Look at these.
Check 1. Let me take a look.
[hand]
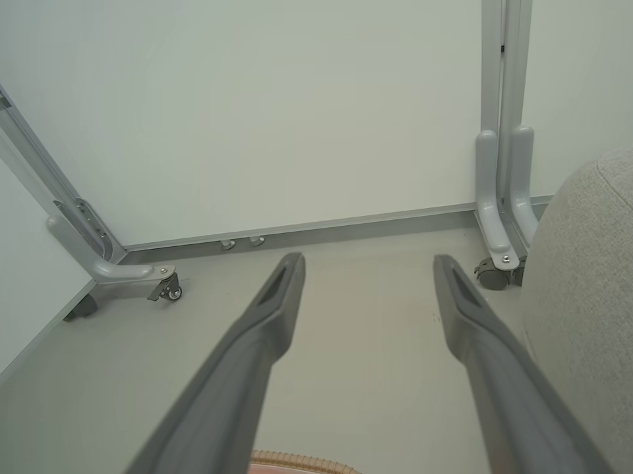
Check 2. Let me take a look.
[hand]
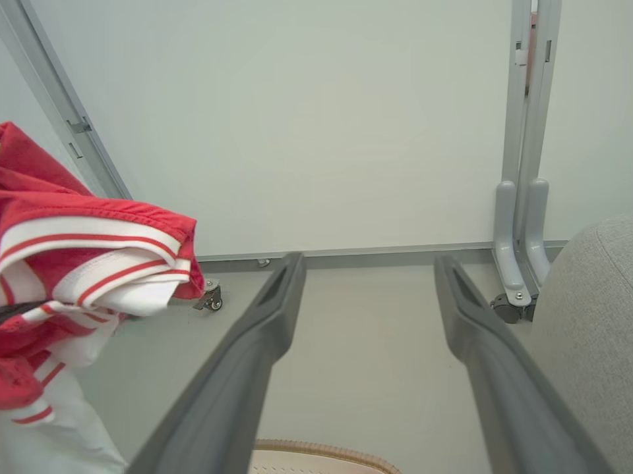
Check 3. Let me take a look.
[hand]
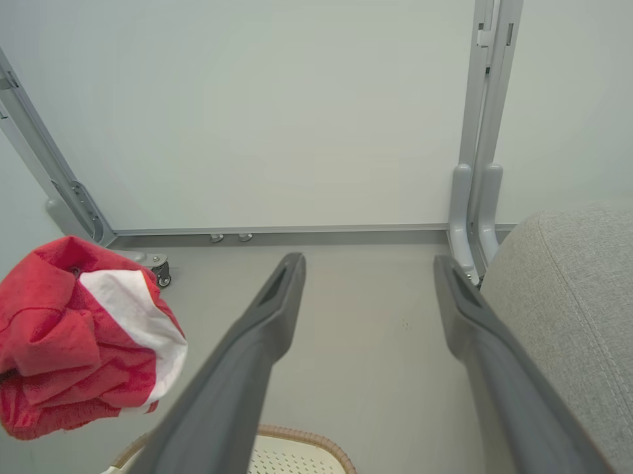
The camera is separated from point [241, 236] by 96.7 cm.
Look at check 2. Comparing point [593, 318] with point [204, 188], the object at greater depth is point [204, 188].
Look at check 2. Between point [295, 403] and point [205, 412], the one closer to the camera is point [205, 412].
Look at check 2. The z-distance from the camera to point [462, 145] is 64.1 cm.
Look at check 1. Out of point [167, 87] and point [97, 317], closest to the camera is point [167, 87].
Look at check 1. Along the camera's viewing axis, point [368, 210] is 73.4 cm out.
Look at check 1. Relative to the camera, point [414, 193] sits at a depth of 68.7 cm.
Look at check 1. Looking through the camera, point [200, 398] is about 6.6 cm away.
